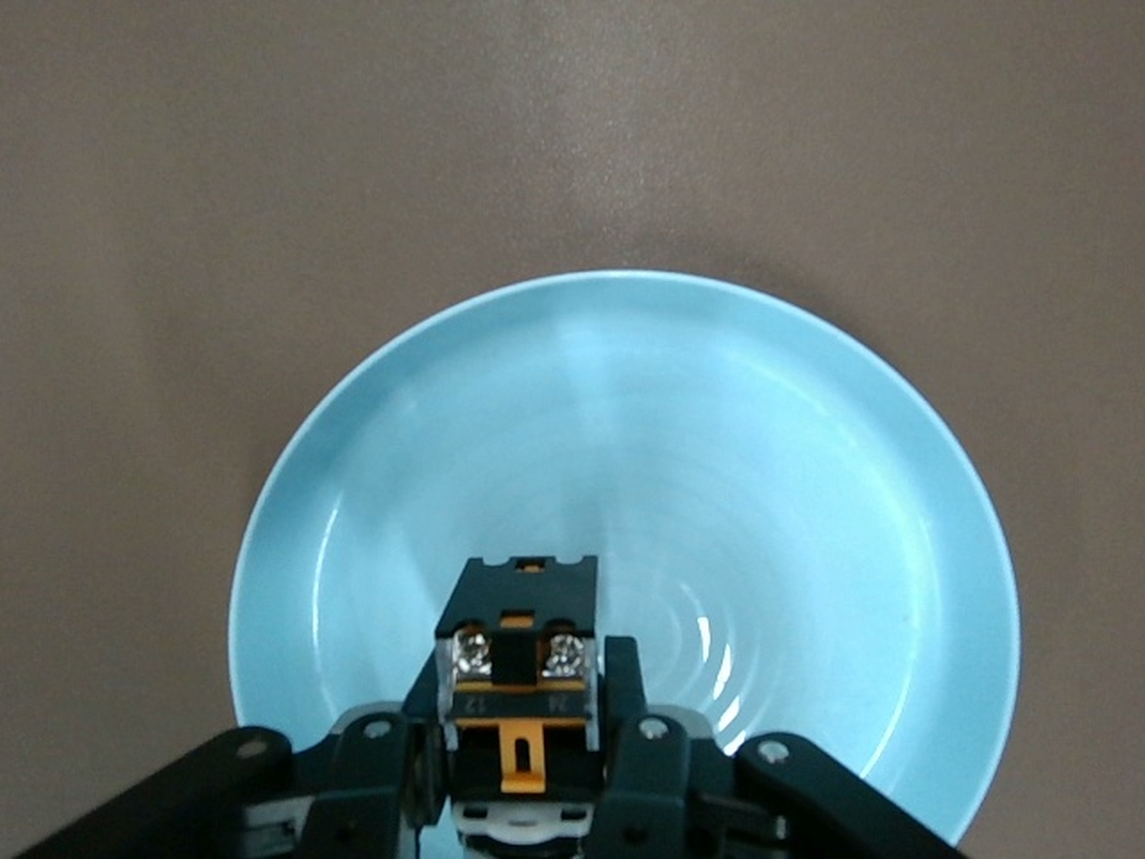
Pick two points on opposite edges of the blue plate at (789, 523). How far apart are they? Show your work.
True span ≈ 17.1 cm
Edge pixels: (269, 479), (1013, 585)
Span in the image = √((1013 − 269)² + (585 − 479)²) = 752 px
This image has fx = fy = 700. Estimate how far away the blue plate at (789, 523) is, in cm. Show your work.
Depth = focal length × true span ÷ span in the image = 700 × 17.1 ÷ 752 = 15.9 cm
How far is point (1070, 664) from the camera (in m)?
0.183
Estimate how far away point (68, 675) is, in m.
0.186
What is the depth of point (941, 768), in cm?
17.1
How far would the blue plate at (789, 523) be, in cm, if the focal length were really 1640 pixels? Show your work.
Depth = focal length × true span ÷ span in the image = 1640 × 17.1 ÷ 752 = 37.3 cm
